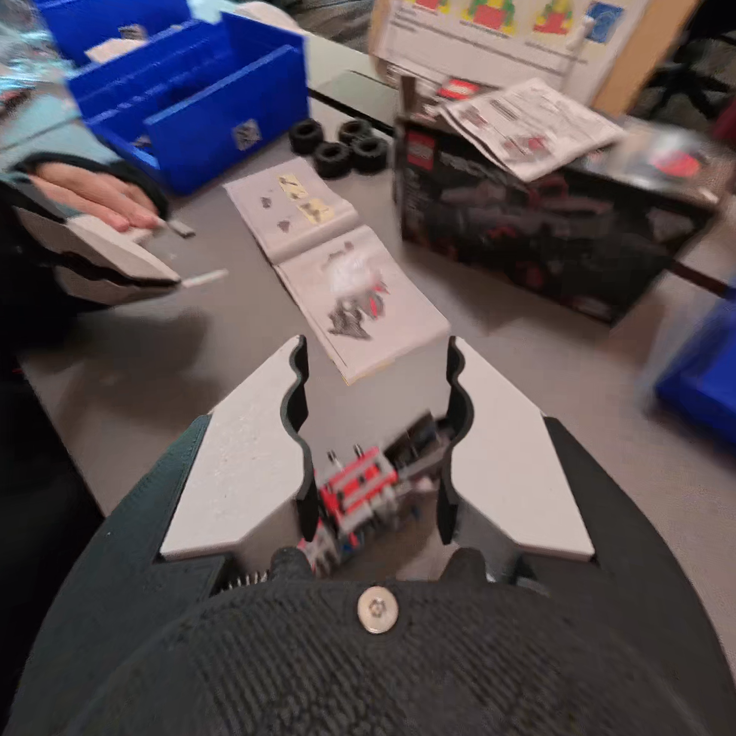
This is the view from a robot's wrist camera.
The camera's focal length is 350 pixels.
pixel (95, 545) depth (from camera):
6 cm.
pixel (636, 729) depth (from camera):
4 cm.
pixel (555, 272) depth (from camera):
34 cm.
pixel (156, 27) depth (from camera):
76 cm.
